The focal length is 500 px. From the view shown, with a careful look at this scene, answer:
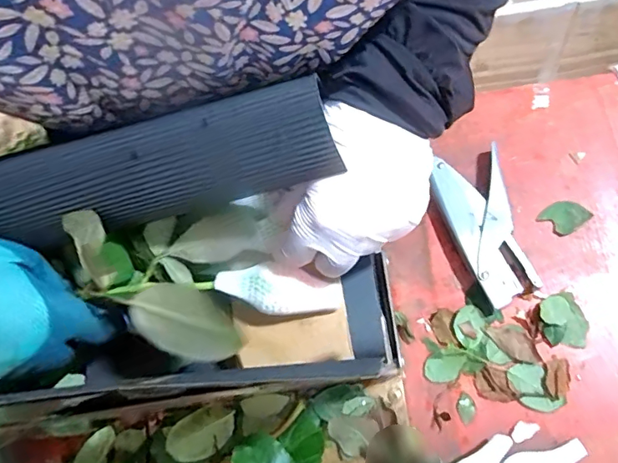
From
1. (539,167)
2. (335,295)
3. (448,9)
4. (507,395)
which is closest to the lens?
(448,9)

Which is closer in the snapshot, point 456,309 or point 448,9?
point 448,9

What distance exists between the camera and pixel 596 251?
1.370 ft

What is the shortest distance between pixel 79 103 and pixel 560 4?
105.3 centimetres

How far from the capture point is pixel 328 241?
0.296 metres

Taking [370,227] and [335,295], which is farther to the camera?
[335,295]

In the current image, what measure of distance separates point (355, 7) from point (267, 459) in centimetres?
30.2

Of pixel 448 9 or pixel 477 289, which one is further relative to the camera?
pixel 477 289

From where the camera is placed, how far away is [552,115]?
1.520 ft

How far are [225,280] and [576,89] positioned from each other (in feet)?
1.264

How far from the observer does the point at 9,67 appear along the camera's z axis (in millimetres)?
248

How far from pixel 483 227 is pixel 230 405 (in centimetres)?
25.6

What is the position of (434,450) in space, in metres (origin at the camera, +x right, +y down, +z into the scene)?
(0.104, 0.177, 0.401)

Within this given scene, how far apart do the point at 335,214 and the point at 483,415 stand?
0.234 metres

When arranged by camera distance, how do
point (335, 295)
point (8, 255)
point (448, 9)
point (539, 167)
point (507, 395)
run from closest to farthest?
point (448, 9)
point (8, 255)
point (335, 295)
point (507, 395)
point (539, 167)

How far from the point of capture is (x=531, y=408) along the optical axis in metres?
0.392

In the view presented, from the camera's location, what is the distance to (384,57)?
10.59 inches

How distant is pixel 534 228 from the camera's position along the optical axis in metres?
0.436

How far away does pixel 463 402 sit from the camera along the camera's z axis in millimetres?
405

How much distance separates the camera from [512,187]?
17.66 inches

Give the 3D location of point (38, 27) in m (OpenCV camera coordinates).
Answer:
(-0.118, -0.091, 0.244)

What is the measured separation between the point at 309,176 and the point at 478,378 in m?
0.245

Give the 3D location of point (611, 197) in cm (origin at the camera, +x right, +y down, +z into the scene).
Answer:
(28.0, -3.1, 42.9)
